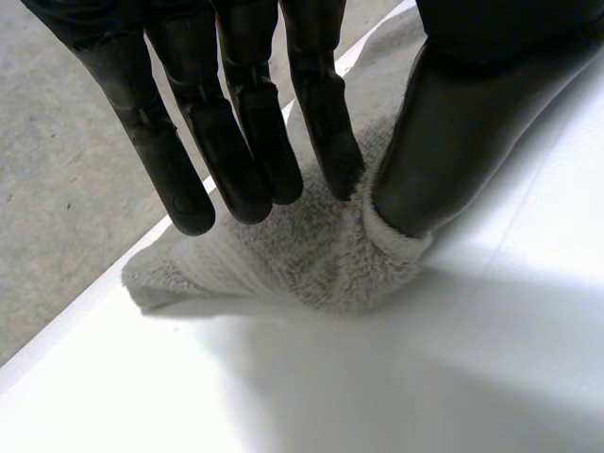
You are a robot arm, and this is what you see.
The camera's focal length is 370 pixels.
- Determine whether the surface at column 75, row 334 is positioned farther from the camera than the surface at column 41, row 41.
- no
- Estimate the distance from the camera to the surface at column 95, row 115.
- 52.8 cm
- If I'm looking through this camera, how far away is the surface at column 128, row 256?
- 53.1 cm
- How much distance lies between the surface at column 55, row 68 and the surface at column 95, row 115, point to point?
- 7.4 cm
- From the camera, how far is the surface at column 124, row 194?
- 55.2 cm
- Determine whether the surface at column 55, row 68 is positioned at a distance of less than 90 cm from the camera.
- yes
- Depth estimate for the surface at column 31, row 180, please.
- 48.8 cm
